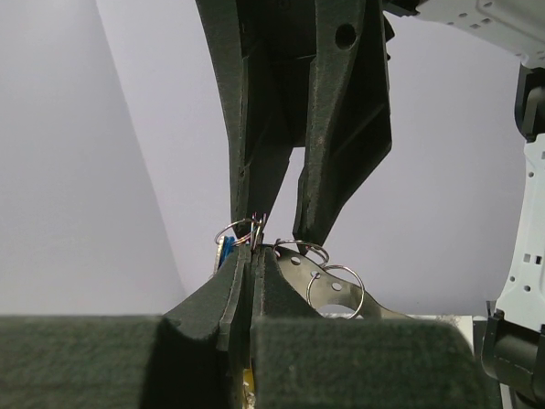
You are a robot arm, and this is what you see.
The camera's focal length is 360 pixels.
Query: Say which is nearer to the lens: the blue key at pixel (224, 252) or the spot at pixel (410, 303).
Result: blue key at pixel (224, 252)
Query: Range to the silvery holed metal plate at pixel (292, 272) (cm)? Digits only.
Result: 15
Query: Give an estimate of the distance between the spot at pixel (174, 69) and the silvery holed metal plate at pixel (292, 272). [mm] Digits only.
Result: 801
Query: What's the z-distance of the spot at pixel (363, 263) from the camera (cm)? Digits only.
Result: 75
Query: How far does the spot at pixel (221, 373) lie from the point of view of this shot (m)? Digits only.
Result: 0.06
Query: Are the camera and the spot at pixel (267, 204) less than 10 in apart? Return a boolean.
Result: True
